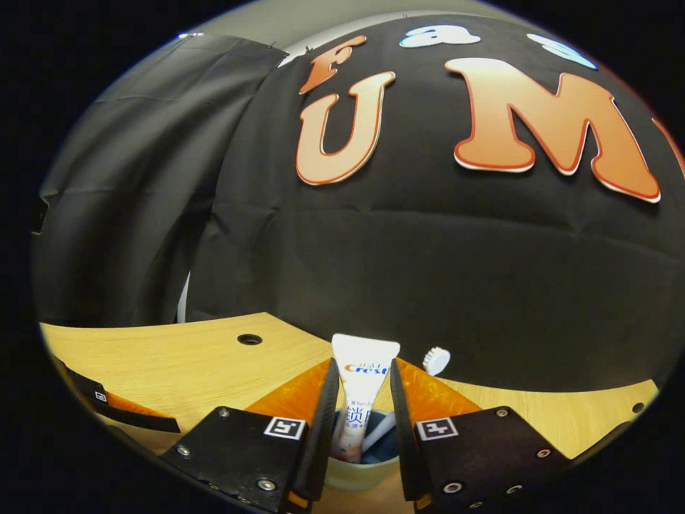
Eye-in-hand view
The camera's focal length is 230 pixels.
How much distance separates the camera from the spot at pixel column 548, row 220, in centimetres? Round it.
The spot at pixel column 548, row 220 sits about 20 cm away.
The spot at pixel column 246, row 143 or the spot at pixel column 339, row 369: which one is farther away from the camera?
Looks like the spot at pixel column 246, row 143.
depth from camera for the toothpaste tube at column 362, row 385
Use centimetres. Round it.
Somewhere near 13 cm.
Which is closer to where the photo was taken from, the spot at pixel column 315, row 355 or the spot at pixel column 258, row 245?
Closer: the spot at pixel column 315, row 355
Between the toothpaste tube at column 362, row 385 and the spot at pixel column 258, row 245, what's the distance, in centimetres? Round it.
Best guess: 56 cm.
how far away is the spot at pixel column 214, row 338 from the camera in this shot
Use centimetres. Round it.
41 cm, roughly.
